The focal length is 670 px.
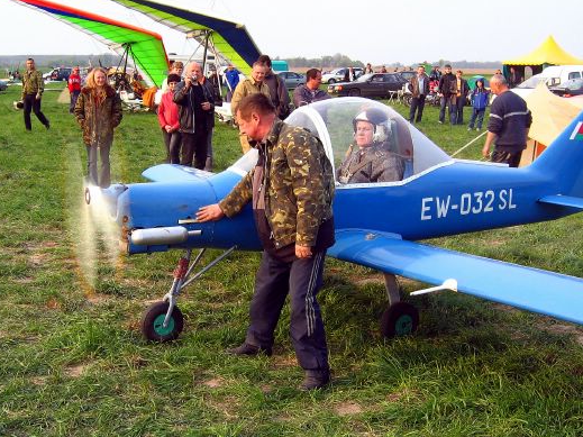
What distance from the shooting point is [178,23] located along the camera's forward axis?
1663 centimetres

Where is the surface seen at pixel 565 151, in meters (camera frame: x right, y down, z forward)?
(2.62, -0.65, 6.58)

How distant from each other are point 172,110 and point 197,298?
466cm

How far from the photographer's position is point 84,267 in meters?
6.67

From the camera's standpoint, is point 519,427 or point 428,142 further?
point 428,142

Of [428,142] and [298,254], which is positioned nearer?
[298,254]

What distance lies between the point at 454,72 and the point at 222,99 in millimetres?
8275

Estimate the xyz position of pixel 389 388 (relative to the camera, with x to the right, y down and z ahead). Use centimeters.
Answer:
(62, 108, 438)

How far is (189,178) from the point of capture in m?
6.95

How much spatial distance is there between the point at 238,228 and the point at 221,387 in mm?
1204

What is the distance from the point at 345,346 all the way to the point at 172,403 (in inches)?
58.2

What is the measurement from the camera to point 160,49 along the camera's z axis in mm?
20117

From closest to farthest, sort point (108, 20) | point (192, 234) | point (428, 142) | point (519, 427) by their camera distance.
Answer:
point (519, 427) < point (192, 234) < point (428, 142) < point (108, 20)

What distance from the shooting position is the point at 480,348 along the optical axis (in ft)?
16.7

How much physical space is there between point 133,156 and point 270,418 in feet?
37.0

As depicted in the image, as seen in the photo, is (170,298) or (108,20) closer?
(170,298)

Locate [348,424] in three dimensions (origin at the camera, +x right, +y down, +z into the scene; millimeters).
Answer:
(325, 1174, 3919)

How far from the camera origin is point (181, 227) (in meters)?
4.72

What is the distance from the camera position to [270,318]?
190 inches

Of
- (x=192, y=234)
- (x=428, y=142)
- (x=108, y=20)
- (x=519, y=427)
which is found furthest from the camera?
(x=108, y=20)

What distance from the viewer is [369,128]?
5391 millimetres

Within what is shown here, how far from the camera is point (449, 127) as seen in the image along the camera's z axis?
21.8 metres

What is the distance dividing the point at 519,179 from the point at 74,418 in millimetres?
4386
